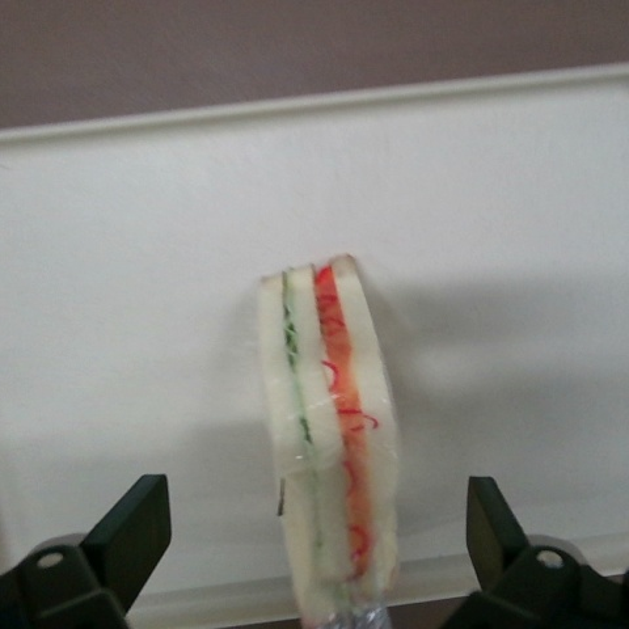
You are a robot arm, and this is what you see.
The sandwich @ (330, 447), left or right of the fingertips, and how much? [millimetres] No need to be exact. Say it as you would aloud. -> right by one millimetre
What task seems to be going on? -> Picking up a wrapped item
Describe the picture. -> A wrapped sandwich with green and orange-red fillings is on a white surface, between two black gripper fingers.
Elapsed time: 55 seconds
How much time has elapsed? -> 55 seconds have elapsed.
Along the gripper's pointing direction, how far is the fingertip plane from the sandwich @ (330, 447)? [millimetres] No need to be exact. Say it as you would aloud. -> thirty-three millimetres
